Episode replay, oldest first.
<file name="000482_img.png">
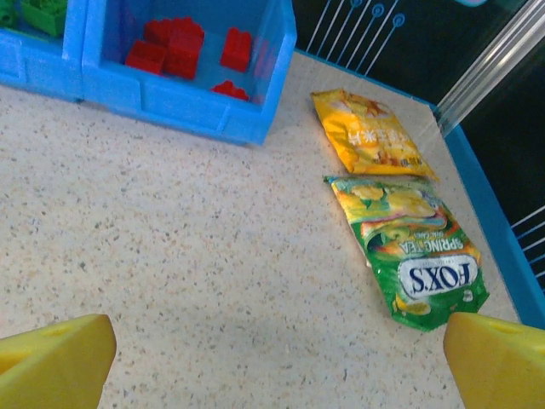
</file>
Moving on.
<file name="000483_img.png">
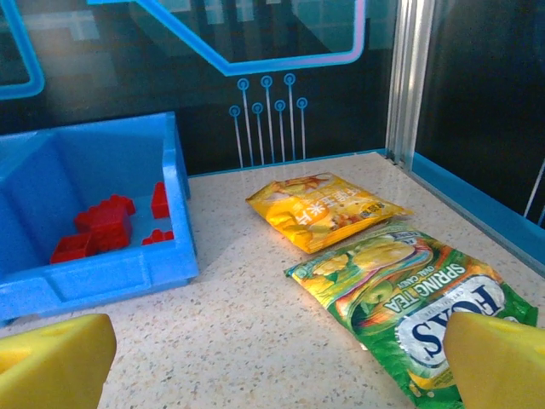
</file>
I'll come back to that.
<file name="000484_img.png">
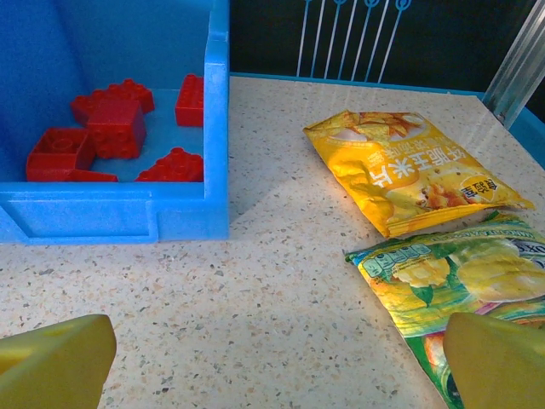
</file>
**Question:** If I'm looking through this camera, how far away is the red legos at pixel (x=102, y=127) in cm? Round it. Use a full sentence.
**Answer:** The red legos at pixel (x=102, y=127) appears at a camera distance of 25 centimetres.

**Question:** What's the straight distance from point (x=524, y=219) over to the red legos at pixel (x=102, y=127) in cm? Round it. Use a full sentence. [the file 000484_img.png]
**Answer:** A straight line from point (x=524, y=219) to the red legos at pixel (x=102, y=127) would be 33 centimetres long.

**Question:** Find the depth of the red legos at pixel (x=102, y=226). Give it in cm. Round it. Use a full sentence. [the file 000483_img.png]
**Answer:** The red legos at pixel (x=102, y=226) lies at roughly 35 centimetres from the camera.

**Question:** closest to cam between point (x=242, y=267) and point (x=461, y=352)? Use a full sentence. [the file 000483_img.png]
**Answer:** Between point (x=461, y=352) and point (x=242, y=267), the nearer to the camera turns out to be point (x=461, y=352).

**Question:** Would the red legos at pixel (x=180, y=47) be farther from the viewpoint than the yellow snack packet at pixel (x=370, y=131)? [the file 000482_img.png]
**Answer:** No

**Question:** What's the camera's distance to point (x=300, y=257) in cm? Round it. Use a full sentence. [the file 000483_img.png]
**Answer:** Point (x=300, y=257) appears at a camera distance of 33 centimetres.

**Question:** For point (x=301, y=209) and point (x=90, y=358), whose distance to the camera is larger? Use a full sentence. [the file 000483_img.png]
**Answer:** Depth comparison of point (x=301, y=209) and point (x=90, y=358): the farther is point (x=301, y=209).

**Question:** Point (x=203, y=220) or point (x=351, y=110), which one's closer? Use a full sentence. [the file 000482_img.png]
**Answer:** Between point (x=351, y=110) and point (x=203, y=220), the one closer to the camera is point (x=203, y=220).

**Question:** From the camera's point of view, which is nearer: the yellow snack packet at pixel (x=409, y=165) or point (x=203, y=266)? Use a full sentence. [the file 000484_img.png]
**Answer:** Between point (x=203, y=266) and the yellow snack packet at pixel (x=409, y=165), the nearer to the camera turns out to be point (x=203, y=266).

